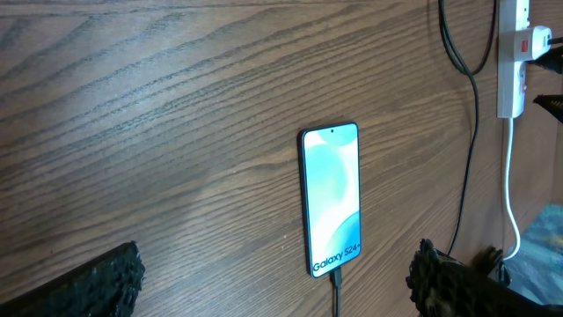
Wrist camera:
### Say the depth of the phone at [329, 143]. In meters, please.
0.283

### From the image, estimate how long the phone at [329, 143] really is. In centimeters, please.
15.5

